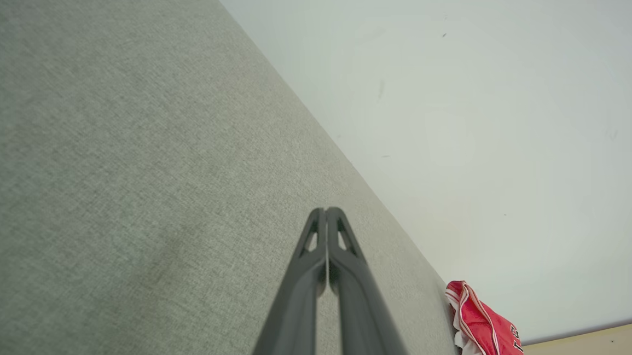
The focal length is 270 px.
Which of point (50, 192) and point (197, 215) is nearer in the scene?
point (50, 192)

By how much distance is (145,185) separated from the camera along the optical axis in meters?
0.134

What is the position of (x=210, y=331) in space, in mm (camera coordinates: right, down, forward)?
(-52, 75, 131)

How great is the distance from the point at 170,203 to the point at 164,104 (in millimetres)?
66

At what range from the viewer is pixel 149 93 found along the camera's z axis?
159 mm

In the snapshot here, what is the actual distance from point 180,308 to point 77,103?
10.8cm

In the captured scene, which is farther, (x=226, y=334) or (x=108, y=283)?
(x=226, y=334)

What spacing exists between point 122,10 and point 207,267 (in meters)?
0.176

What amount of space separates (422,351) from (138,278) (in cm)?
30.9

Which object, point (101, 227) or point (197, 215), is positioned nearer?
point (101, 227)

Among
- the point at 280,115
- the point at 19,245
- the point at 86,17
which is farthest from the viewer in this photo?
the point at 280,115

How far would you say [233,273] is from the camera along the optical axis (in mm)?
152

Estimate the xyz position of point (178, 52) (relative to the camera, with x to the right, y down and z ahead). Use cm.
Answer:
(-10.1, -9.2, 19.5)

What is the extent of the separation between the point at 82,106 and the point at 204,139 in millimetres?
65

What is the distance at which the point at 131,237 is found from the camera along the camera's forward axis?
12.1cm

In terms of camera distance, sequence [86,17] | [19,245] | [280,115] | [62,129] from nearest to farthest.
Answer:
[19,245]
[62,129]
[86,17]
[280,115]

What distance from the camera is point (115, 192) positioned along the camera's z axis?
0.401ft

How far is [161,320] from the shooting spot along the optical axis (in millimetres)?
119

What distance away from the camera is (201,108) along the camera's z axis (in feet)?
0.615

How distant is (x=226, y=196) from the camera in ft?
0.556

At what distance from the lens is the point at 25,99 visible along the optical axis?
0.109 meters

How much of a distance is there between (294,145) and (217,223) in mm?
128

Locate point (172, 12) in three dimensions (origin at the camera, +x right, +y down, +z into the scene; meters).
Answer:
(-0.116, -0.134, 0.213)
